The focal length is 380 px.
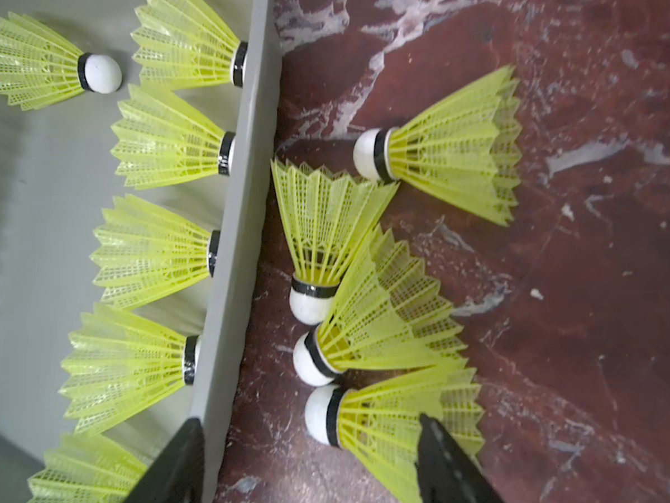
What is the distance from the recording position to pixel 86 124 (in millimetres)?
279

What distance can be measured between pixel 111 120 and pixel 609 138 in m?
0.32

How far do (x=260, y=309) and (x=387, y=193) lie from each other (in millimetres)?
103

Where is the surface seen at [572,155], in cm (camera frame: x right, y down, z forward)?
(11.6, -4.5, 19.2)

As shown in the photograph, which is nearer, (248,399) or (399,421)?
(399,421)

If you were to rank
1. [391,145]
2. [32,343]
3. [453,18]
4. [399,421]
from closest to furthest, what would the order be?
[399,421] → [391,145] → [453,18] → [32,343]

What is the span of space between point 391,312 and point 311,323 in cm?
6.1

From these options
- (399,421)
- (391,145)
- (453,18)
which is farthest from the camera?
(453,18)

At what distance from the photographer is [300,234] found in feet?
0.59

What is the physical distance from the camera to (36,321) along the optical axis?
0.888 ft

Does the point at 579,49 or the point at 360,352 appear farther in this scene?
the point at 579,49

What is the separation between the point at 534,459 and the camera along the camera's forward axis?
7.23 inches

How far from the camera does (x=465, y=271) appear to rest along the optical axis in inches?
7.84

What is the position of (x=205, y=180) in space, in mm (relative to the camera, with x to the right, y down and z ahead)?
(-87, -44, 242)

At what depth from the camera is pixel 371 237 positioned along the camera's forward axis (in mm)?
170

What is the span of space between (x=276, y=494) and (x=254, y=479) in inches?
0.56

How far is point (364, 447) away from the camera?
0.17 meters

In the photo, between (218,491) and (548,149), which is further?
(218,491)

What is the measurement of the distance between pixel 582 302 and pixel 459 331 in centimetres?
5.6

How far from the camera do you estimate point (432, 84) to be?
0.21 m

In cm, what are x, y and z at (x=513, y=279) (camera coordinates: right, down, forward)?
(8.7, 1.2, 19.3)

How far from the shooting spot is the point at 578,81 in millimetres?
195

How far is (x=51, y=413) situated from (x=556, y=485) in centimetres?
30.6
